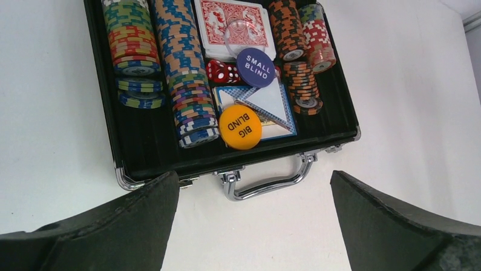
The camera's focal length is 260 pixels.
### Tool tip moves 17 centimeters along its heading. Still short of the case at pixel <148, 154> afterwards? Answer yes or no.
No.

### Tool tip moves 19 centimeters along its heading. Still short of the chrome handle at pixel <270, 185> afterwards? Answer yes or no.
No.

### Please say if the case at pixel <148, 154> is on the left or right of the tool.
left

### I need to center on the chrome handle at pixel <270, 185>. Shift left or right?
right

